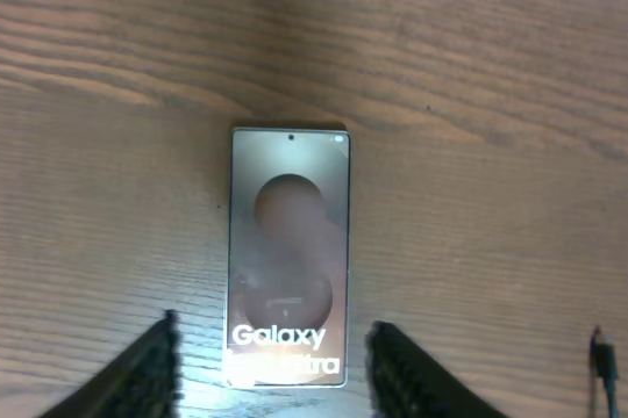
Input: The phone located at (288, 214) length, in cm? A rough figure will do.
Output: 16
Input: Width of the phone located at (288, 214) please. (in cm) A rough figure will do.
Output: 7
